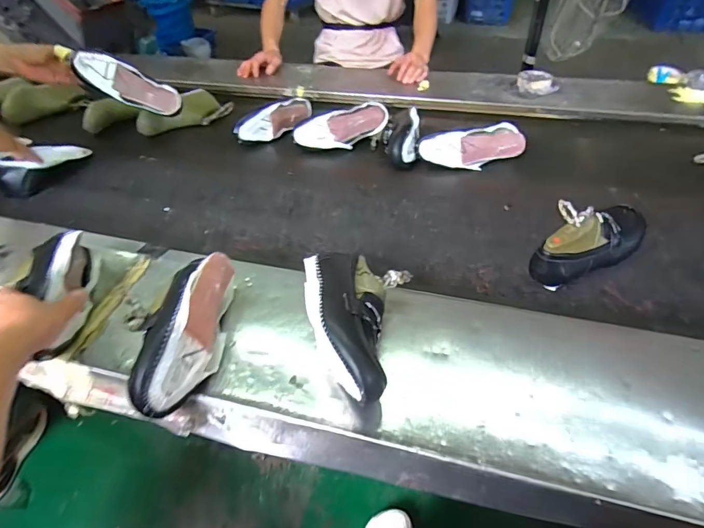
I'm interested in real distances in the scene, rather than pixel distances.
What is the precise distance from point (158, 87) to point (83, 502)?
3.452ft

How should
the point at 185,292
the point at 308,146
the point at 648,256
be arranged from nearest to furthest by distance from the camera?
the point at 185,292, the point at 648,256, the point at 308,146

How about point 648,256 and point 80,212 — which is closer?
point 648,256

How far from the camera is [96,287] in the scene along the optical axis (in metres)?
0.619

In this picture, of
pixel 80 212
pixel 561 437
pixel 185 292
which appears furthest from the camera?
pixel 80 212

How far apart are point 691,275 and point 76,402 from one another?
3.000 ft

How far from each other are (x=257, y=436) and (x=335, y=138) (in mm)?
704

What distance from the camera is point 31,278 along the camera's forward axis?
541 mm

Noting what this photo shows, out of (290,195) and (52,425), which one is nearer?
(290,195)

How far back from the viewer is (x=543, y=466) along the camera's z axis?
16.33 inches

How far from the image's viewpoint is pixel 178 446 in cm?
112.9

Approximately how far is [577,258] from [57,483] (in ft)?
4.470

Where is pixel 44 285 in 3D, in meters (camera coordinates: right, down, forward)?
(-0.393, 0.027, 0.527)

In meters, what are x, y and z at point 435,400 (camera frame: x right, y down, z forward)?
(0.095, 0.156, 0.472)

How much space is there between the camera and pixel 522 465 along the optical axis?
41.6 centimetres

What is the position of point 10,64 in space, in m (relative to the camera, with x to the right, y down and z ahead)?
(-0.721, -0.422, 0.870)

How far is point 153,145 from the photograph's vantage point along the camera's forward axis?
104.1 centimetres

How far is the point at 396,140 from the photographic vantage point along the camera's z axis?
86.9 centimetres

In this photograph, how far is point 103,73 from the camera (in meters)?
0.879

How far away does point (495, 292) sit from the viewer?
24.91 inches

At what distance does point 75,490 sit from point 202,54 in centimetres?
222.1

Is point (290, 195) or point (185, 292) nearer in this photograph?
point (185, 292)

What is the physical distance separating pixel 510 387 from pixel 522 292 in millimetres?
201
